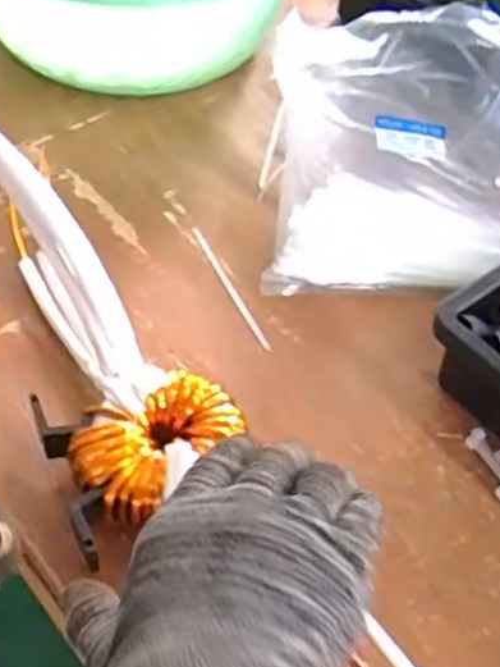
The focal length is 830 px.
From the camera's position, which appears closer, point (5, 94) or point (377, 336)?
point (377, 336)

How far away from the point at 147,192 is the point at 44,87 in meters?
0.149

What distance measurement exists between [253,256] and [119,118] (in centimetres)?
18.1

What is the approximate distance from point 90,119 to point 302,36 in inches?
6.95

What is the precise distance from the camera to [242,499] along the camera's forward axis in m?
0.293

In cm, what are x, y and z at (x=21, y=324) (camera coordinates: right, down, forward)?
(-14.7, -0.6, 53.0)

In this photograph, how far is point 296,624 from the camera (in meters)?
0.257

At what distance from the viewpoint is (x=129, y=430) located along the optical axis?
0.432 m

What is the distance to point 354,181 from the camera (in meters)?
0.603

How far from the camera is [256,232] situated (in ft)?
1.962

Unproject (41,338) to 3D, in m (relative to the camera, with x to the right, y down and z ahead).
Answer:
(-0.133, 0.003, 0.524)

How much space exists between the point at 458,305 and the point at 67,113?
36.0 cm

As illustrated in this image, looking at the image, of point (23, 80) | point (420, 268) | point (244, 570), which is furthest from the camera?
point (23, 80)

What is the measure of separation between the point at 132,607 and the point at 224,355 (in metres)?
0.279

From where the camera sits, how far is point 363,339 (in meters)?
0.554

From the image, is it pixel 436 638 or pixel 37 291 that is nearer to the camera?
pixel 436 638

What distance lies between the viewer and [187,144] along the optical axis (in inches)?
25.77

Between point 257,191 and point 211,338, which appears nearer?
point 211,338

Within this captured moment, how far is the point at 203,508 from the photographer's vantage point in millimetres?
290

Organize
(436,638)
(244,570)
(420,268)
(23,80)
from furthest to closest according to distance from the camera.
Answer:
(23,80) > (420,268) > (436,638) > (244,570)

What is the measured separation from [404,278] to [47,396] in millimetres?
253

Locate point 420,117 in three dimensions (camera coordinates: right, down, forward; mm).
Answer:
(123, -156, 622)

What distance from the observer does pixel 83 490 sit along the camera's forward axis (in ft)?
1.370
